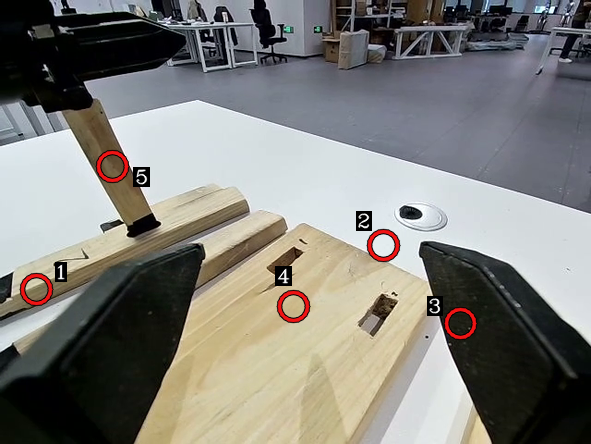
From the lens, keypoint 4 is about 20 cm away.
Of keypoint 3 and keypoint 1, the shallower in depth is keypoint 3.
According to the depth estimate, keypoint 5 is 23 cm from the camera.
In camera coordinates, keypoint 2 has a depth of 28 cm.
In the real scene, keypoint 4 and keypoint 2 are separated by 13 cm, point to point.
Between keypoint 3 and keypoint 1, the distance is 30 cm.
